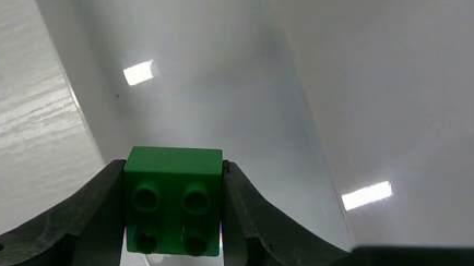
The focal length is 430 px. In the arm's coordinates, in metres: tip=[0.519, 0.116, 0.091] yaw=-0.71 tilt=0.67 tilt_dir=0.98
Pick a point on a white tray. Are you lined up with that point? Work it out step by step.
White tray: at (158, 0)
Spot straight below the gripper: (173, 171)
Error right in the picture ≈ -0.015 m
Error up in the picture ≈ 0.061 m
Picture right, in the arm's axes = (cos(yaw), sin(yaw)) = (cos(-0.71), sin(-0.71)) = (0.758, -0.652)
Picture up, in the arm's axes = (-sin(yaw), cos(yaw)) = (0.652, 0.758)
Move = error right * picture right + error up * picture up = -0.015 * (0.758, -0.652) + 0.061 * (0.652, 0.758) = (0.028, 0.056) m
New position = tip + move = (0.519, 0.116) + (0.028, 0.056) = (0.547, 0.172) m
Distance to move = sqrt(0.028^2 + 0.056^2) = 0.063 m
Lined up (within 0.02 m)? 0.063 >= 0.02, so no
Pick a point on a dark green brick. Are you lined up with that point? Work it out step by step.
Dark green brick: at (174, 202)
Spot straight below the gripper: (173, 171)
Error right in the picture ≈ 0.003 m
Error up in the picture ≈ -0.004 m
Picture right, in the arm's axes = (cos(yaw), sin(yaw)) = (cos(-0.71), sin(-0.71)) = (0.758, -0.652)
Picture up, in the arm's axes = (-sin(yaw), cos(yaw)) = (0.652, 0.758)
Move = error right * picture right + error up * picture up = 0.003 * (0.758, -0.652) + (-0.004) * (0.652, 0.758) = (0.000, -0.005) m
New position = tip + move = (0.519, 0.116) + (0.000, -0.005) = (0.519, 0.111) m
Distance to move = sqrt(0.000^2 + (-0.005)^2) = 0.005 m
Lined up (within 0.02 m)? 0.005 < 0.02, so yes
